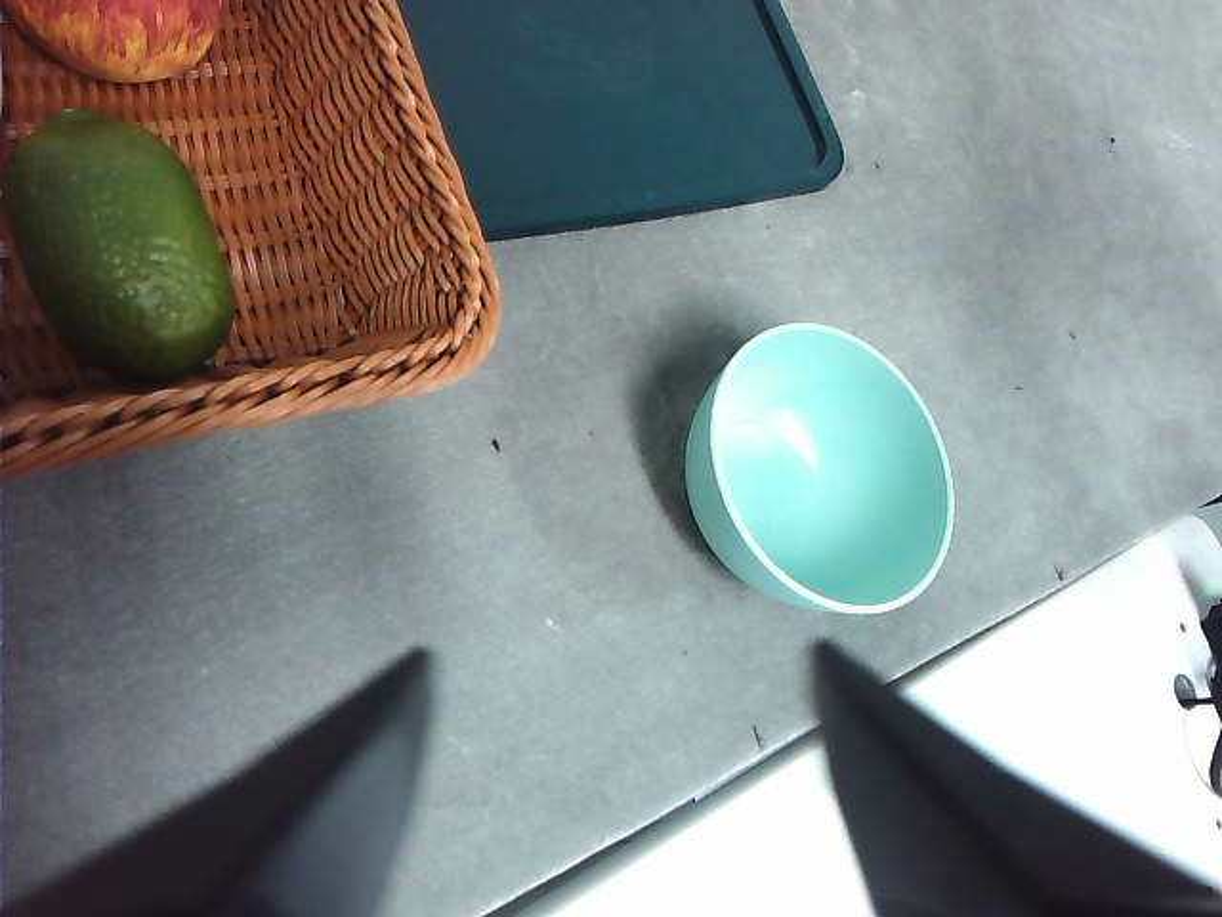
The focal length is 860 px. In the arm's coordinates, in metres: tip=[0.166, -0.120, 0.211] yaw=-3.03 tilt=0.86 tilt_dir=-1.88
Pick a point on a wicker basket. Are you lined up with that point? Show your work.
Wicker basket: at (392, 228)
Going straight down, the gripper lands at: (376, 764)
Error right in the image: about -0.022 m
Error up in the image: about 0.173 m
Image right, in the arm's axes = (cos(yaw), sin(yaw)) = (cos(-3.03), sin(-3.03)) = (-0.994, -0.111)
Image up, in the arm's axes = (-sin(yaw), cos(yaw)) = (0.111, -0.994)
Move = error right * image right + error up * image up = -0.022 * (-0.994, -0.111) + 0.173 * (0.111, -0.994) = (0.041, -0.170) m
Goal = tip + move = (0.166, -0.120) + (0.041, -0.170) = (0.207, -0.290) m
Distance to move = sqrt(0.041^2 + (-0.170)^2) = 0.175 m
Lined up (within 0.02 m)? 0.175 >= 0.02, so no
